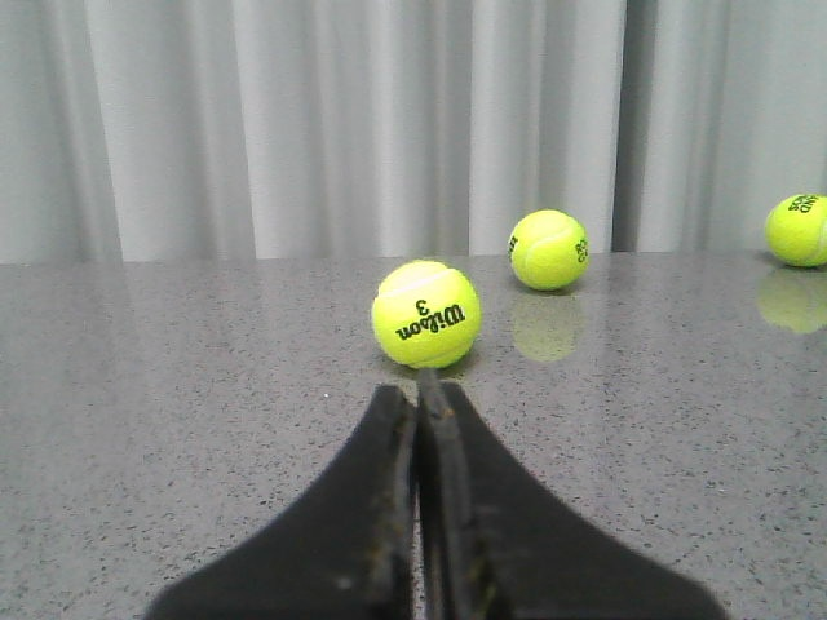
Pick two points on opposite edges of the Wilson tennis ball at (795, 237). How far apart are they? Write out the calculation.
True span ≈ 6.3 cm
Edge pixels: (795, 195), (795, 265)
Span in pixels = 265 - 195 = 70 px
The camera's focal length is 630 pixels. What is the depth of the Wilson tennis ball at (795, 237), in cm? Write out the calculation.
Distance = focal length * true span / span in pixels = 630 * 6.3 / 70 = 56.7 cm
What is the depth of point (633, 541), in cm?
24.8
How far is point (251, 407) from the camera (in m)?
0.364
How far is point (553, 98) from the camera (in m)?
0.649
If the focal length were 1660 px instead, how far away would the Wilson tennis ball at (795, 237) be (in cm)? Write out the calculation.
Distance = focal length * true span / span in pixels = 1660 * 6.3 / 70 = 149.4 cm
